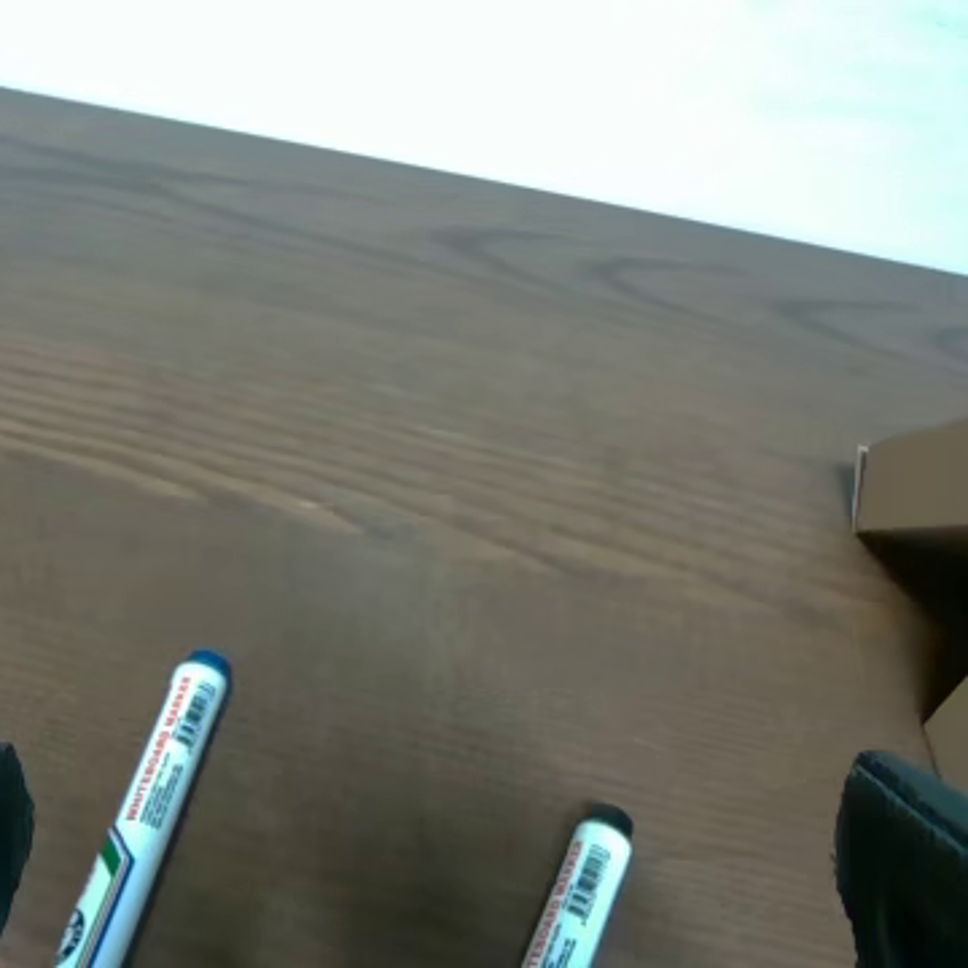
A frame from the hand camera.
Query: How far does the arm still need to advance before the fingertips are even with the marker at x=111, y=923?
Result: Approx. 0.067 metres.
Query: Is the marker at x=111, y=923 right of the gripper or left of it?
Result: Left.
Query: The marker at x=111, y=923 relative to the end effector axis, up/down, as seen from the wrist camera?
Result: Down: 0.110 metres.
